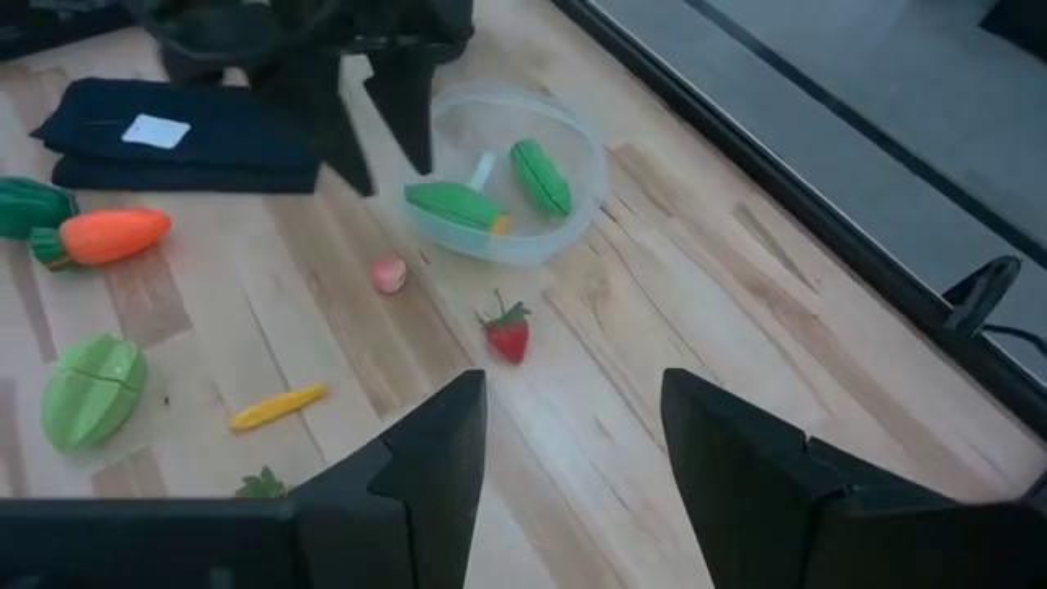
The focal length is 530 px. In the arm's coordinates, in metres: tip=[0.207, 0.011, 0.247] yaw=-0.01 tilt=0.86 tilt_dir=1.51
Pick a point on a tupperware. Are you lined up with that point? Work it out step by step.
Tupperware: pixel (499, 170)
Where the gripper would land if lowered vertically: (516, 523)
Error right in the picture ~ -0.018 m
Error up in the picture ~ 0.303 m
Picture right, in the arm's axes = (cos(yaw), sin(yaw)) = (cos(-0.01), sin(-0.01)) = (1.000, -0.010)
Picture up, in the arm's axes = (-sin(yaw), cos(yaw)) = (0.010, 1.000)
Move = error right * picture right + error up * picture up = -0.018 * (1.000, -0.010) + 0.303 * (0.010, 1.000) = (-0.015, 0.303) m
Goal = tip + move = (0.207, 0.011) + (-0.015, 0.303) = (0.192, 0.314) m
Length of the move = sqrt((-0.015)**2 + 0.303**2) = 0.303 m
Lined up (within 0.02 m)? 0.303 >= 0.02, so no
